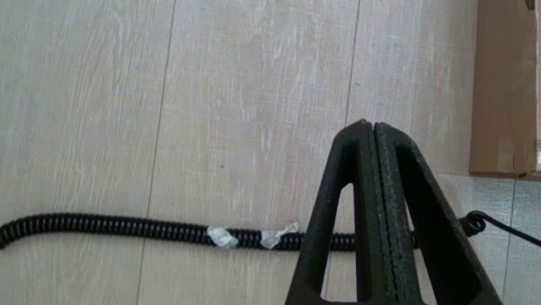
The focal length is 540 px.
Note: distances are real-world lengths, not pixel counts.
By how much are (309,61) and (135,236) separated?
0.274 m

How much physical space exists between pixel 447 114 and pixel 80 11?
0.430m

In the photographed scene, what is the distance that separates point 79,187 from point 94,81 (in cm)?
11.8

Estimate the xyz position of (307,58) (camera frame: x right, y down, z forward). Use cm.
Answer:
(4.3, -10.7, 61.9)

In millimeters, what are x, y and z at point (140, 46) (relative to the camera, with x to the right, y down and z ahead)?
(-143, -119, 627)

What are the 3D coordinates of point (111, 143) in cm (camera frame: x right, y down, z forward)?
(-17.4, -1.0, 62.4)

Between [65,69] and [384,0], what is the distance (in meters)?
0.367

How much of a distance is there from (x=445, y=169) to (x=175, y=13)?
35.2 centimetres

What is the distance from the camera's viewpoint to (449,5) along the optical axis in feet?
2.013

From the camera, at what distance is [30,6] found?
633 millimetres

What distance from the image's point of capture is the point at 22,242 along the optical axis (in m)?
0.623

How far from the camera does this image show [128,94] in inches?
24.61

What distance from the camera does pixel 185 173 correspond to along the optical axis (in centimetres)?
61.9

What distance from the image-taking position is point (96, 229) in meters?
0.611

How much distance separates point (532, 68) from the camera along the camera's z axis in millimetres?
455

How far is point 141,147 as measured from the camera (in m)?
0.622

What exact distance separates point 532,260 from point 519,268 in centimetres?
1.7

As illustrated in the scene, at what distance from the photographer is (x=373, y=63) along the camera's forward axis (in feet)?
2.018
